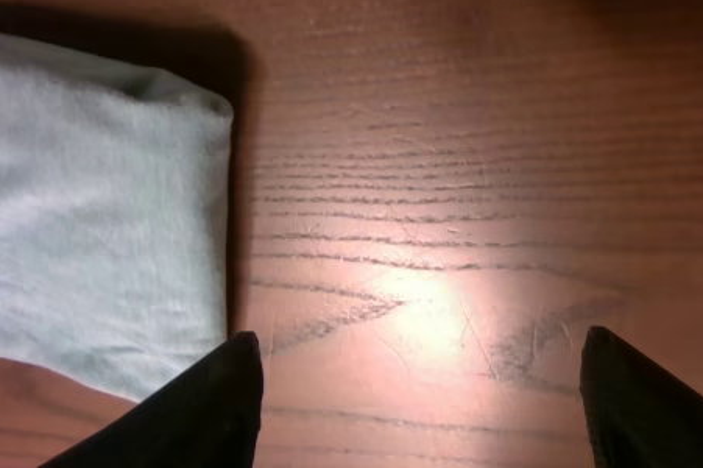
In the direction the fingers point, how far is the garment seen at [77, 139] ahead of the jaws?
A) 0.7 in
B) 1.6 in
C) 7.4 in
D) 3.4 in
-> D
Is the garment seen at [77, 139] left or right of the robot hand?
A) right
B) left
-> B
